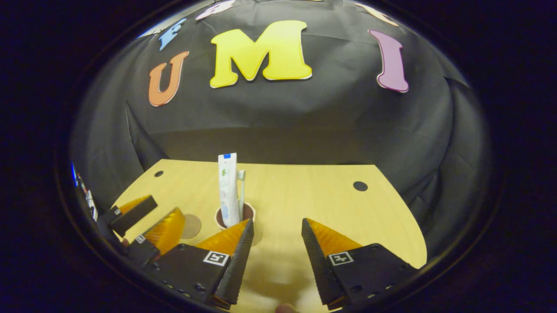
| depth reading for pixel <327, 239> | 0.099 m |
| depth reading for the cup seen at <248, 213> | 0.242 m |
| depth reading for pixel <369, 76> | 0.277 m |
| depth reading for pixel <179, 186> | 0.438 m |
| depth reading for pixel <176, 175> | 0.504 m |
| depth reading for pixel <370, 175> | 0.437 m |
